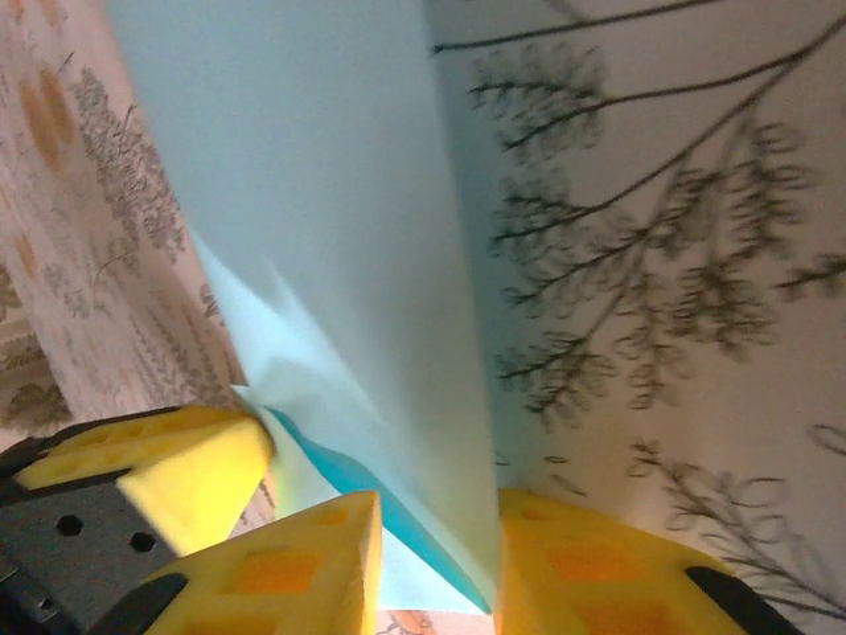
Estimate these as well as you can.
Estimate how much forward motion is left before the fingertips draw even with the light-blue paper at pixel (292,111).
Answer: 0.025 metres
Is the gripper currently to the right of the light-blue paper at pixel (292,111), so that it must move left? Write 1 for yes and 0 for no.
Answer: 1
